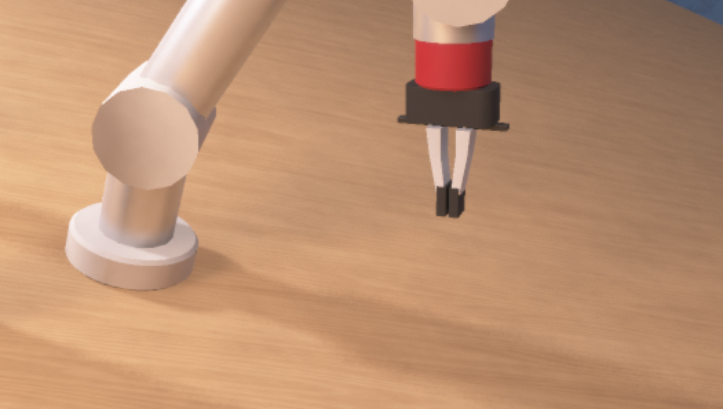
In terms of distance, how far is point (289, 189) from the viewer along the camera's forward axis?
1.173 metres

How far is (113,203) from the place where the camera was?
0.839 meters

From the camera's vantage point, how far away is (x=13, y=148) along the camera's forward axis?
3.461ft

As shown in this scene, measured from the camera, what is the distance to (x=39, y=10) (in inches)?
63.69

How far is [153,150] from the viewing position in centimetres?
79.4

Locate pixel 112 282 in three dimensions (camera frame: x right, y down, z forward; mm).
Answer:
(-240, 76, 835)

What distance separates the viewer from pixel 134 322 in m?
0.799

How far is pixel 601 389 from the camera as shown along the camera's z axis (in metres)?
0.927

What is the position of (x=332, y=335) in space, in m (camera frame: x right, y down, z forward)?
(-0.029, 0.129, 0.875)

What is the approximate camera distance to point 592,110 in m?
2.083

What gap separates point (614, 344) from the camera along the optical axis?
1025 millimetres
